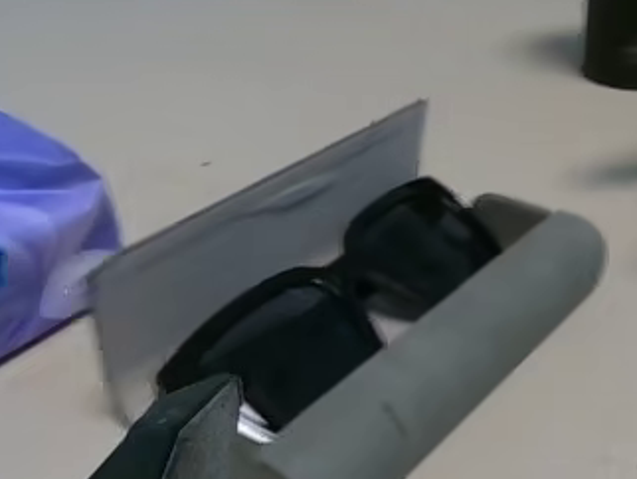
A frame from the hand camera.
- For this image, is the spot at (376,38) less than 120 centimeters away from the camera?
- Yes.
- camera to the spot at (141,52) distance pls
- Maybe 55.8 centimeters.
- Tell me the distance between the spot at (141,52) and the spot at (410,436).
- 42.2 centimeters
